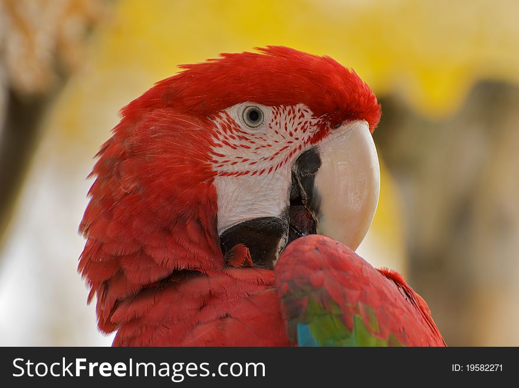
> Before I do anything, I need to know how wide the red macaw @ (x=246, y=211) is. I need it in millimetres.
Around 185mm, I'd say.
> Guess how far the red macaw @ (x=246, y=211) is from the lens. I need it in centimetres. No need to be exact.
It's 44cm away.
